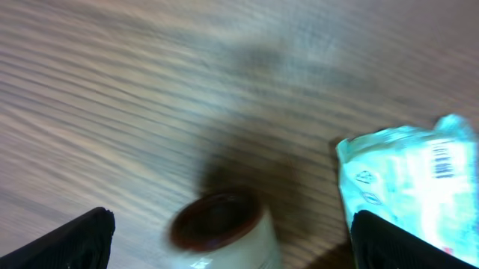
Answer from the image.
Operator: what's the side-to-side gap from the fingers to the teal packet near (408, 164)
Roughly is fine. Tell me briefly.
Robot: About 11 cm right, I think.
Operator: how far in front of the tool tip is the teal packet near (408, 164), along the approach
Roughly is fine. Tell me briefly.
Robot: The teal packet near (408, 164): 6 cm.
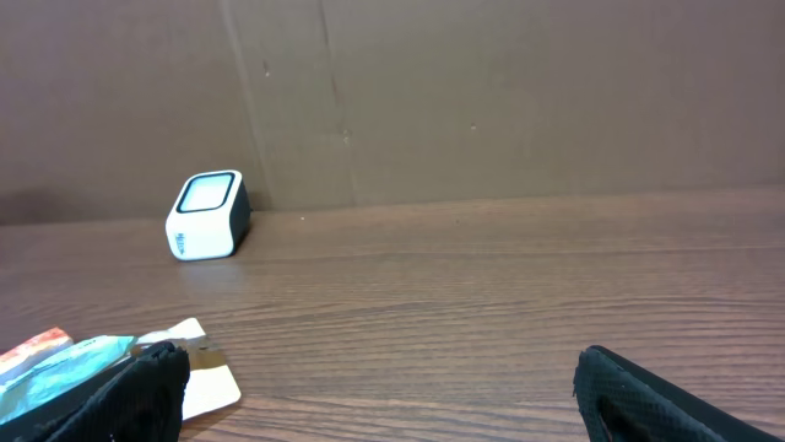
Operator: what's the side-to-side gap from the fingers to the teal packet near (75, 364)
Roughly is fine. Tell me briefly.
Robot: About 25 cm left, I think.
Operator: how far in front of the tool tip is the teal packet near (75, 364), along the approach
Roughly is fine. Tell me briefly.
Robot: The teal packet near (75, 364): 16 cm.
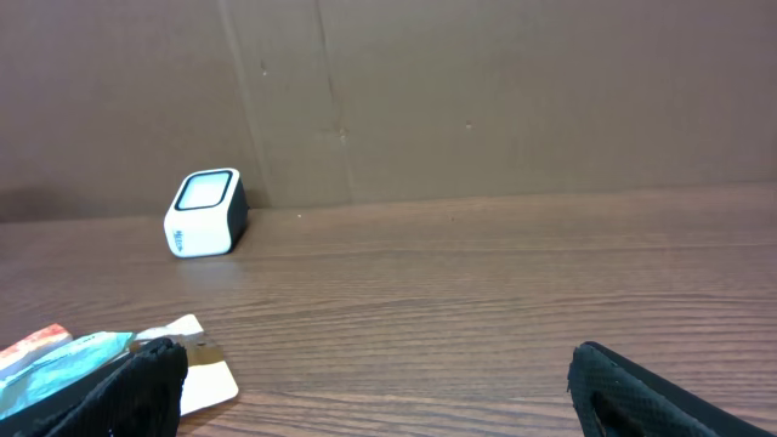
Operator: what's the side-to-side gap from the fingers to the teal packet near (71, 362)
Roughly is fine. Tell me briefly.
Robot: About 25 cm left, I think.
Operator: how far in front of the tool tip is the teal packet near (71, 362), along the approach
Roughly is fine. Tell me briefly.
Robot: The teal packet near (71, 362): 16 cm.
